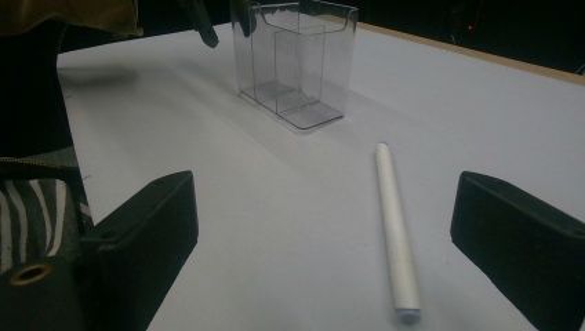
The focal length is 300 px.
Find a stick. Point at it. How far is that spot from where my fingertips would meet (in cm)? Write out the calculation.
Where the fingertips would meet: pixel (315, 182), depth ≈ 11.2 cm
Stick: pixel (396, 233), depth ≈ 17.3 cm
Forward = object depth - fingertip depth = 17.3 - 11.2 = 6.1 cm
Right of the fingertips ≈ 5.2 cm
Down from the fingertips ≈ 3.3 cm
Distance = √(forward² + right² + down²) = √(6.1² + 5.2² + 3.3²) = 8.7 cm
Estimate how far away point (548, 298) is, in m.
0.067
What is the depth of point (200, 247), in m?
0.183
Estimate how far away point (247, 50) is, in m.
0.300
